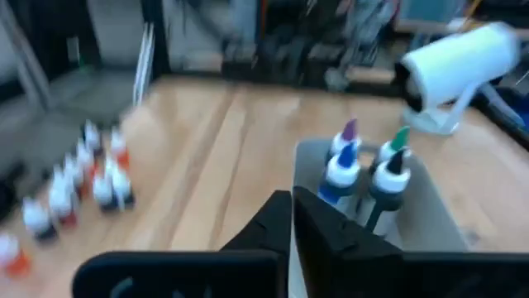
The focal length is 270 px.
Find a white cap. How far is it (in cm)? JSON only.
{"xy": [35, 216], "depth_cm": 25.7}
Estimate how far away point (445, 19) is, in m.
1.794
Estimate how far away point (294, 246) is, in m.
0.285
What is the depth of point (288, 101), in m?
0.579
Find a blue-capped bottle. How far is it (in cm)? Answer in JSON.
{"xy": [336, 189], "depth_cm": 24.9}
